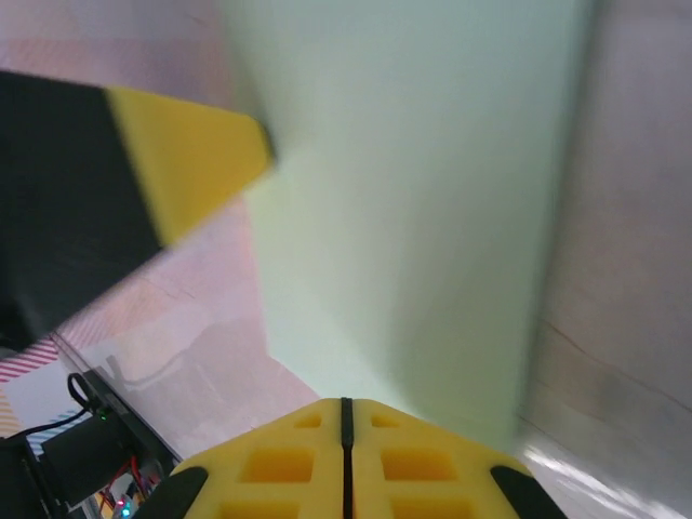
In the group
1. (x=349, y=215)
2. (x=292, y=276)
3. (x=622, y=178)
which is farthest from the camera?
(x=292, y=276)

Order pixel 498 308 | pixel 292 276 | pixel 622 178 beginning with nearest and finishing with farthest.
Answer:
pixel 622 178
pixel 498 308
pixel 292 276

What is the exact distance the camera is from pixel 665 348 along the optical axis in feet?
0.219

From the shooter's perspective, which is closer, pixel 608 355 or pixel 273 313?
pixel 608 355

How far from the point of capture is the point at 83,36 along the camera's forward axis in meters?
0.182

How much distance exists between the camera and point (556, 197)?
0.070 m

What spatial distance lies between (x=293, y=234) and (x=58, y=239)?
5.9 cm

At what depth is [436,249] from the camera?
0.298 ft

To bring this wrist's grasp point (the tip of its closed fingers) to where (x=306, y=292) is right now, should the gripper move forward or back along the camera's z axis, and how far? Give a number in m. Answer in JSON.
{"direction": "forward", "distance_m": 0.037}

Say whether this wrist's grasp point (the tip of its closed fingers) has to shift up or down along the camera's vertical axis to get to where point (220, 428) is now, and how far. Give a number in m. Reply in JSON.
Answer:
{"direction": "down", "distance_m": 0.056}

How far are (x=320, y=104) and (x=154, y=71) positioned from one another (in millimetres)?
85

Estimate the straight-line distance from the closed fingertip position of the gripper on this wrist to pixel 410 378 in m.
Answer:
0.025

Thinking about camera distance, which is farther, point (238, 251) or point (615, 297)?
point (238, 251)

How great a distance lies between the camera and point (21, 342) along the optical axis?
0.300 ft

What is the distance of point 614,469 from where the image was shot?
0.079 meters

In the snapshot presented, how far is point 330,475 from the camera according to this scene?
0.061 metres

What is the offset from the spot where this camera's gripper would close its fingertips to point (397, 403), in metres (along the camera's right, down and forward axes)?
(0.014, 0.005, 0.025)

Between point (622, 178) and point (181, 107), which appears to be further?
point (181, 107)

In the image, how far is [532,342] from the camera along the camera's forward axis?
8.2 cm

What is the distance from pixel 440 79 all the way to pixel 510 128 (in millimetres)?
16

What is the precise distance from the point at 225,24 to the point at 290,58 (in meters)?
0.028

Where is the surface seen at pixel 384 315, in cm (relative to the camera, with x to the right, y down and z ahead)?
(1.1, 1.4, 10.9)

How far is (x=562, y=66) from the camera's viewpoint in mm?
63

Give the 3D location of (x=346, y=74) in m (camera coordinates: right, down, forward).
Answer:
(0.001, -0.041, 0.092)

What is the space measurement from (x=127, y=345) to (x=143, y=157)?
0.887 ft

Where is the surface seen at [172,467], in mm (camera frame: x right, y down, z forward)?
(-135, 166, 339)

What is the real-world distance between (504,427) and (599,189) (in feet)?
0.185
